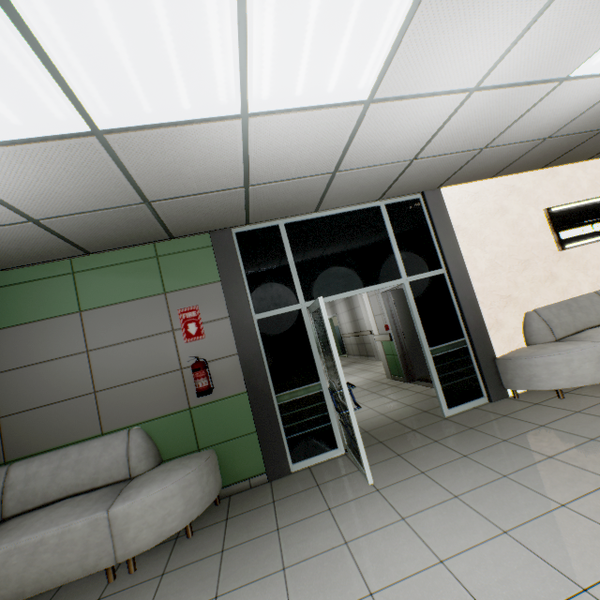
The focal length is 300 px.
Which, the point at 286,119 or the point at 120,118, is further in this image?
the point at 286,119

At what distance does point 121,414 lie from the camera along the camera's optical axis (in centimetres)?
359

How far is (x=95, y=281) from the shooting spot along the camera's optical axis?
12.4 ft

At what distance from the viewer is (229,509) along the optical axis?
329 centimetres

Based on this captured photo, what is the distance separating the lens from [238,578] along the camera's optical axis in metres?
2.25

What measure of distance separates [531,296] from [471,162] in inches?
91.6

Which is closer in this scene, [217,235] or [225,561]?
[225,561]

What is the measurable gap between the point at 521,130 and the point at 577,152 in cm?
217

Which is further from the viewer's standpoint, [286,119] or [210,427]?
[210,427]

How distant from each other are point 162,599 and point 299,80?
387 centimetres

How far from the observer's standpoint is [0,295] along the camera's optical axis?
141 inches

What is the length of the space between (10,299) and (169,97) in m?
3.38

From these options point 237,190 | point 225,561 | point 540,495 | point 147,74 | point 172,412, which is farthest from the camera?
point 172,412

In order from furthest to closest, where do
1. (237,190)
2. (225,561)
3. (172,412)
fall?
(172,412) > (237,190) > (225,561)

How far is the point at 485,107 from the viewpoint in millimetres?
2891

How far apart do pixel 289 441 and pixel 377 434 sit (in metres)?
1.30

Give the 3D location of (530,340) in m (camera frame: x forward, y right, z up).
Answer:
(4.44, 3.40, -0.60)

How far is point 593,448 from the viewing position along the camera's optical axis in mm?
2672

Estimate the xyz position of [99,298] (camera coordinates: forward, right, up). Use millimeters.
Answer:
(3748, -2501, 18)

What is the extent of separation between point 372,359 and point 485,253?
7.38m

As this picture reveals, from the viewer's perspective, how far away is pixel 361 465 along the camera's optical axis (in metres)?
3.28

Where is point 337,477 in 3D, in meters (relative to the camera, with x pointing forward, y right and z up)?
(3.36, 0.41, -1.99)

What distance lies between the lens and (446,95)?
2572 millimetres
